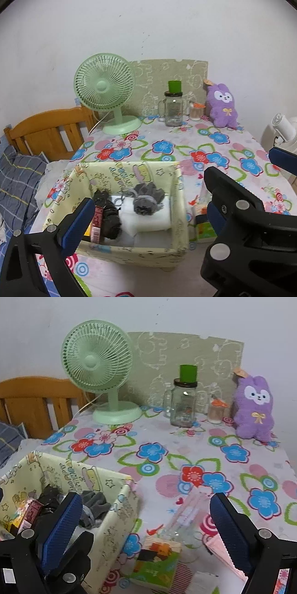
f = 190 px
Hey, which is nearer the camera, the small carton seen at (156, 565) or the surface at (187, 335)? Looks like the small carton seen at (156, 565).
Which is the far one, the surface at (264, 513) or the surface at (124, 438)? I'd go with the surface at (124, 438).
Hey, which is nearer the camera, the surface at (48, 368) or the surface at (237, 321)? Closer: the surface at (237, 321)
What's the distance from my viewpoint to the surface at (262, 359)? Around 504 mm.
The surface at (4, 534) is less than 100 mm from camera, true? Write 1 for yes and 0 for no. 0
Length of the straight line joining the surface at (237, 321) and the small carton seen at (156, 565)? 675 mm or so.
